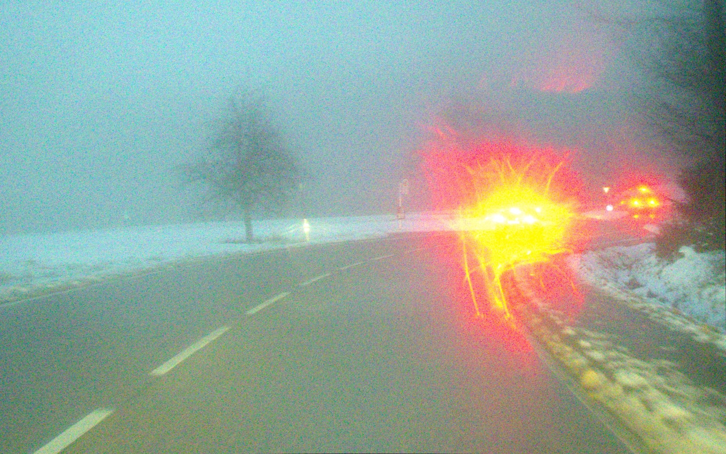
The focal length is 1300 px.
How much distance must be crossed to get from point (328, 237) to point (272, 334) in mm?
33383

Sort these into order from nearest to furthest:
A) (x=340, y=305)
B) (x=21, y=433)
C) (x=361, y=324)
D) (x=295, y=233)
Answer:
(x=21, y=433) < (x=361, y=324) < (x=340, y=305) < (x=295, y=233)

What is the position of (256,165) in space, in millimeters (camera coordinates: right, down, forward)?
(-4660, -2538, 58301)

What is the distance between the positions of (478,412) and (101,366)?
146 inches

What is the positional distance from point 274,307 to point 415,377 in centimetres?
676

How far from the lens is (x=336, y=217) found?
1904 inches

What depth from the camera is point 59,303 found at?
17.4 m

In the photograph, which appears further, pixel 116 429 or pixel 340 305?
pixel 340 305

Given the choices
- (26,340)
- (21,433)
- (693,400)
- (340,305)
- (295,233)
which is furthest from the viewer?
(295,233)

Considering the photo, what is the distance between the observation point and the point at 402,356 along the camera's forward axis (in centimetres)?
1268

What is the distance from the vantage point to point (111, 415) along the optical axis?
8913 millimetres

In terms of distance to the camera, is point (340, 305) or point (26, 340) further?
point (340, 305)

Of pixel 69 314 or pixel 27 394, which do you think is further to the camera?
pixel 69 314

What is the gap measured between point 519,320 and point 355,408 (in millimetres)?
8248

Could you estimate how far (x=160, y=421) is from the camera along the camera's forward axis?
347 inches

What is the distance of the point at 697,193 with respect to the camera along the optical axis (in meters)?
42.7

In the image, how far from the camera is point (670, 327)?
612 inches

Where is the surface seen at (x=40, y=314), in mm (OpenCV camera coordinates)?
(-3975, 1135, 16077)

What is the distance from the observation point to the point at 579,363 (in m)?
12.7

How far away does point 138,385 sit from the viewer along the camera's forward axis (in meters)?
10.3

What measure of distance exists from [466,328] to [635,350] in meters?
3.25

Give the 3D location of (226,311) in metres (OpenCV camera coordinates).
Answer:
(-1.82, 1.20, 17.49)

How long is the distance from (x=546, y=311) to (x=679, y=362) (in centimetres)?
617
